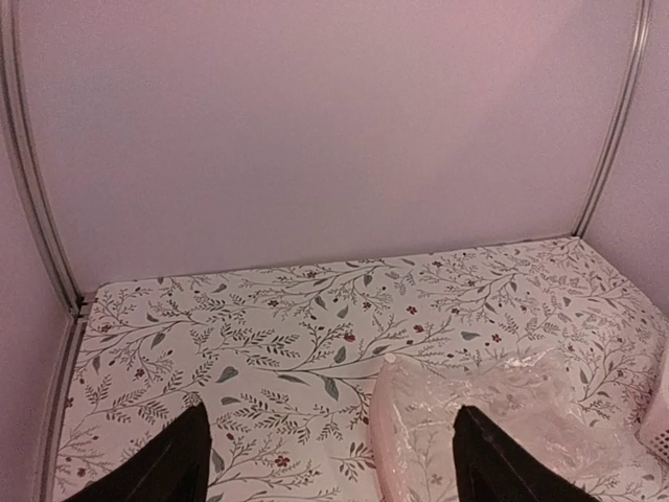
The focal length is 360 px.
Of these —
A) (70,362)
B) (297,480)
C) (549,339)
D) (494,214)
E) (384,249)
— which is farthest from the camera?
(494,214)

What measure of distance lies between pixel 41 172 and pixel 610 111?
3.784 ft

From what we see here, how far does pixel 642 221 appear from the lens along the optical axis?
644 mm

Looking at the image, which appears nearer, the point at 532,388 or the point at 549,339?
the point at 532,388

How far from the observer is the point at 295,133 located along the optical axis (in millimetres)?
488

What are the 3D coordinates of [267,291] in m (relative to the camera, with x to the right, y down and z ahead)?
(-0.101, 0.070, 0.550)

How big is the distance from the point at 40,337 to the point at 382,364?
486mm

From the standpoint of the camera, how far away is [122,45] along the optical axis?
1.134 feet

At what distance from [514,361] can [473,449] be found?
1.507ft

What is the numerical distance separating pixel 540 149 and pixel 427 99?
31.6 centimetres

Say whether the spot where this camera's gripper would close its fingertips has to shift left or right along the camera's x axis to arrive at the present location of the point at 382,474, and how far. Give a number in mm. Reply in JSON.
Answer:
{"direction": "right", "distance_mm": 53}

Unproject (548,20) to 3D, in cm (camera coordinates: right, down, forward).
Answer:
(39.5, -41.2, 47.7)

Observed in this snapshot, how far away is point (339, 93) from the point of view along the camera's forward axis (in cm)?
47.2

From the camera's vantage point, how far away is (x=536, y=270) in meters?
0.655

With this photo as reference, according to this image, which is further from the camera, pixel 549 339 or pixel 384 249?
pixel 384 249

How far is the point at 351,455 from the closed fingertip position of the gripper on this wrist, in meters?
0.301

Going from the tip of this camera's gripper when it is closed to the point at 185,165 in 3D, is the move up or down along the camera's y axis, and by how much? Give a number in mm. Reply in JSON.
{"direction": "up", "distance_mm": 165}

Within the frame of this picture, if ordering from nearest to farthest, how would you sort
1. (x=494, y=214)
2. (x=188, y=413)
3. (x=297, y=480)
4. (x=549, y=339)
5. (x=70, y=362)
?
1. (x=188, y=413)
2. (x=297, y=480)
3. (x=70, y=362)
4. (x=549, y=339)
5. (x=494, y=214)

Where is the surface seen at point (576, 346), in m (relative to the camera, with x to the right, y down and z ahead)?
(0.406, 0.166, 0.479)

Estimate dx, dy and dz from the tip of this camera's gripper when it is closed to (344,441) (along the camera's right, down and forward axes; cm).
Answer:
(1.4, 16.3, 25.8)

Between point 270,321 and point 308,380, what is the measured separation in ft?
0.372

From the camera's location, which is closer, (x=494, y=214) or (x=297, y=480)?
(x=297, y=480)

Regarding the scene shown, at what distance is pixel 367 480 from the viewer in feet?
1.031

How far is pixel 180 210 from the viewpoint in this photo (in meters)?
0.498

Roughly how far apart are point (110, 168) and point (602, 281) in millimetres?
958

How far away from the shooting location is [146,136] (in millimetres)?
423

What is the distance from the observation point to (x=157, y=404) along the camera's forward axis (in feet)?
1.186
